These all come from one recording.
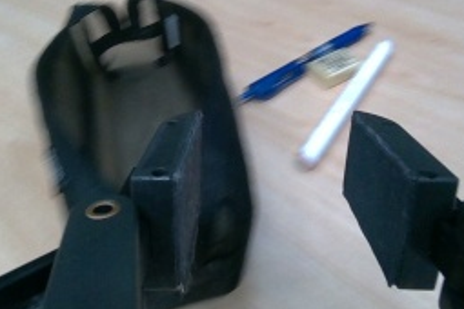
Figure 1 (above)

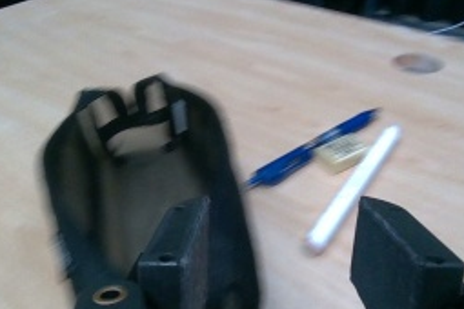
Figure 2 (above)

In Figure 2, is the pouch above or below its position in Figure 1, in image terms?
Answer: Below.
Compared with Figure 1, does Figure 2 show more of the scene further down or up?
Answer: Up.
